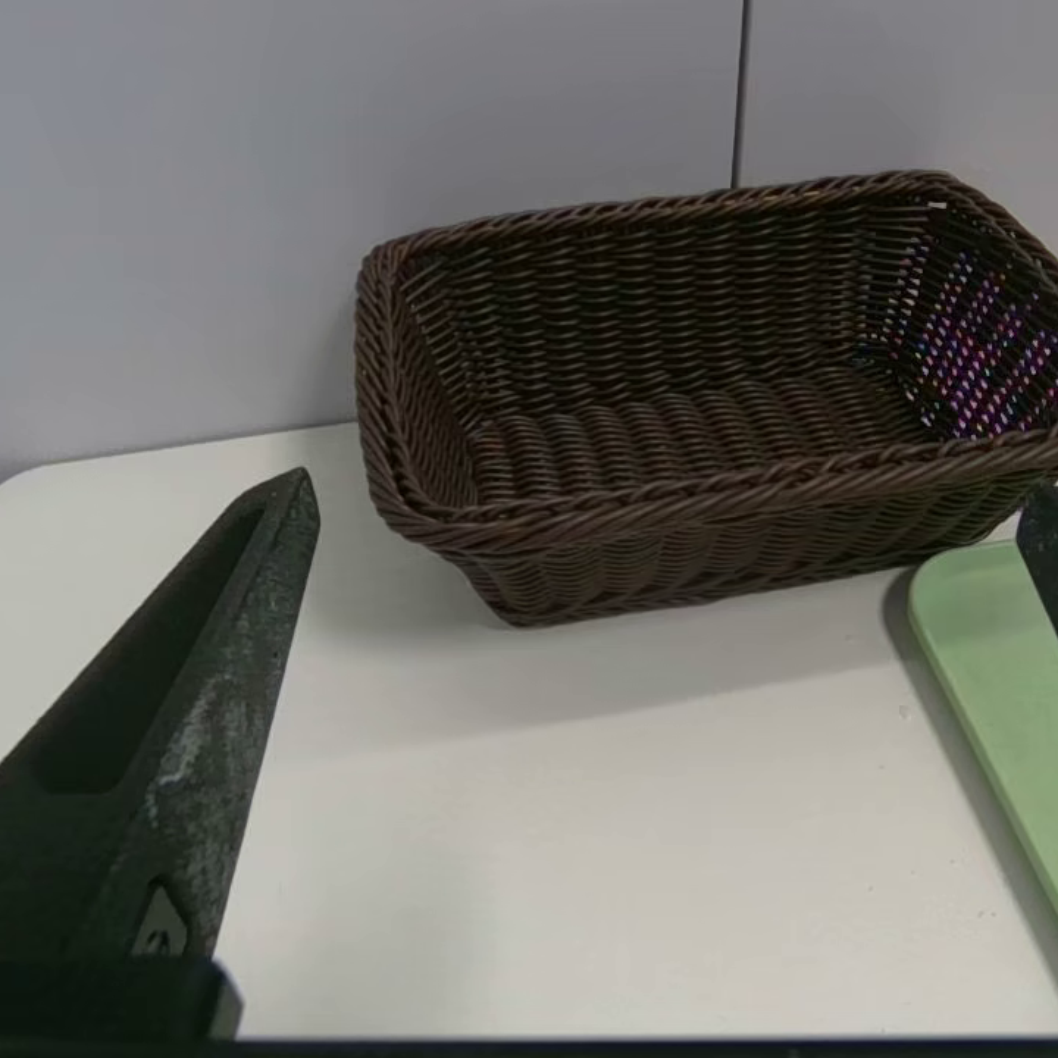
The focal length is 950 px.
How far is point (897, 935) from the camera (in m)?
0.315
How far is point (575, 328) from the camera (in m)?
0.476
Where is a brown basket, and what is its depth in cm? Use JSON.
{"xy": [739, 542], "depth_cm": 37.2}
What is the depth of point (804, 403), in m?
0.492
